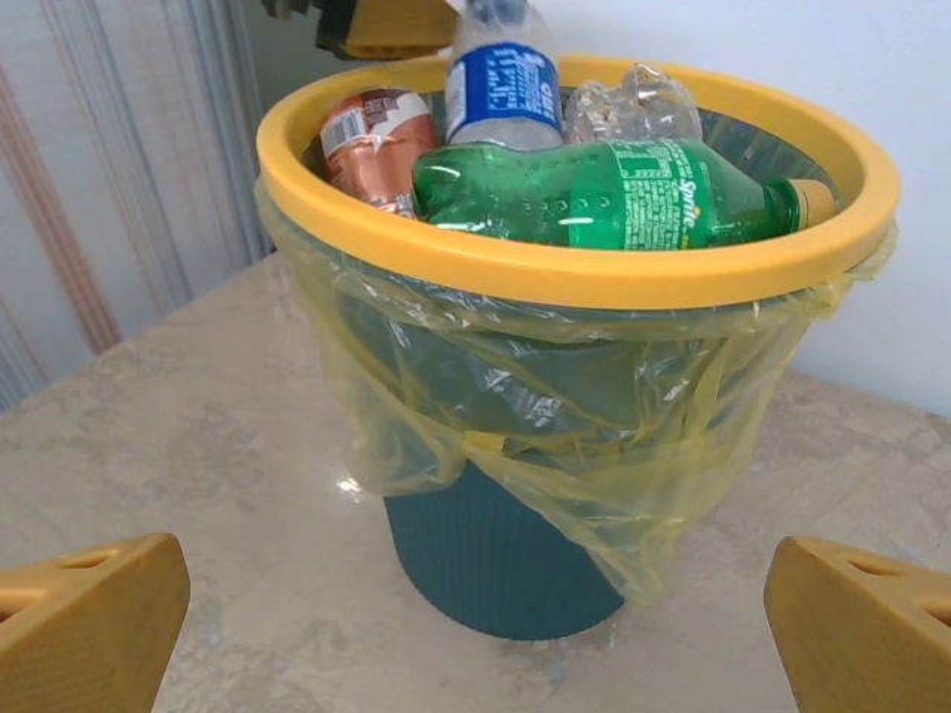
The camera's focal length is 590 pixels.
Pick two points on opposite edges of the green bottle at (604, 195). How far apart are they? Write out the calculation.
True size: about 15.6 cm
Edges: (415, 199), (830, 192)
Size in pixels = sqrt((830 - 415)^2 + (199 - 192)^2) = 415 px
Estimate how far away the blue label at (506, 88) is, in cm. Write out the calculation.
True size: about 5.4 cm
Edges: (446, 93), (557, 85)
Size in pixels = sqrt((557 - 446)^2 + (93 - 85)^2) = 111 px
Depth = focal length * true size / size in pixels = 590 * 5.4 / 111 = 28.7 cm
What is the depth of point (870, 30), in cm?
44.7
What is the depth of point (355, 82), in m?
0.33
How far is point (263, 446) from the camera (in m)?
0.51
